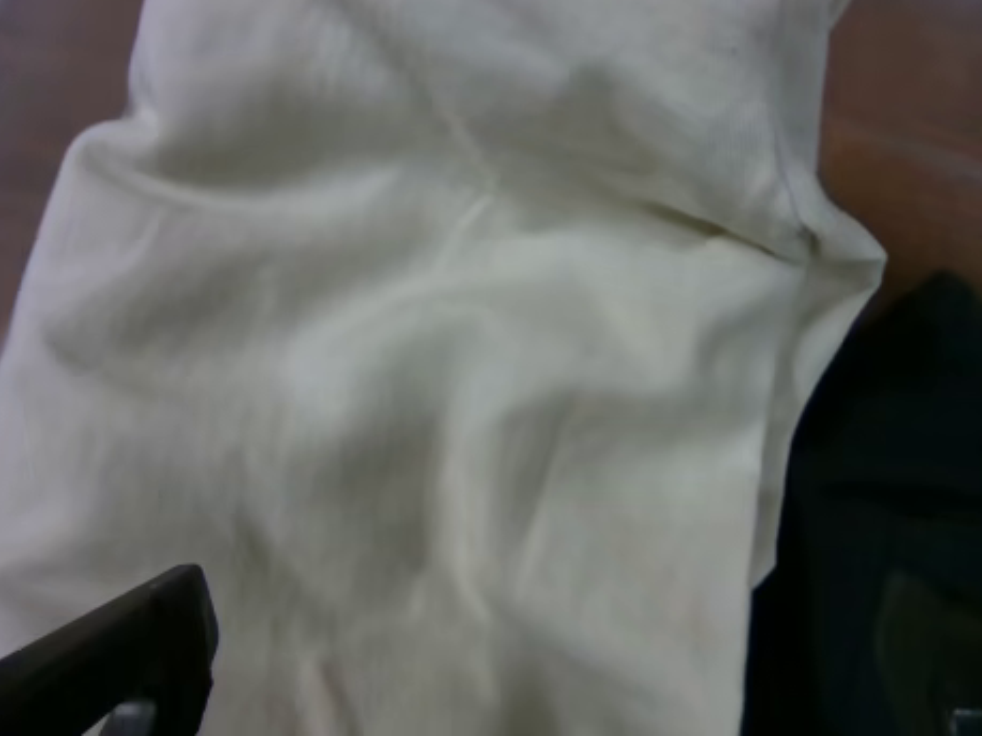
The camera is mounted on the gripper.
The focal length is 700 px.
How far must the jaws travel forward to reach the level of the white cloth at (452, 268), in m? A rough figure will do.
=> It's 0.10 meters.
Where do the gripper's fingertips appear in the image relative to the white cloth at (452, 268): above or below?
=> The gripper's fingertips appear below the white cloth at (452, 268) in the image.
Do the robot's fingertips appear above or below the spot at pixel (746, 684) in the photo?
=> The robot's fingertips appear above the spot at pixel (746, 684) in the photo.
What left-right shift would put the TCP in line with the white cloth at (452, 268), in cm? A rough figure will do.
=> 3 centimeters to the left or so.
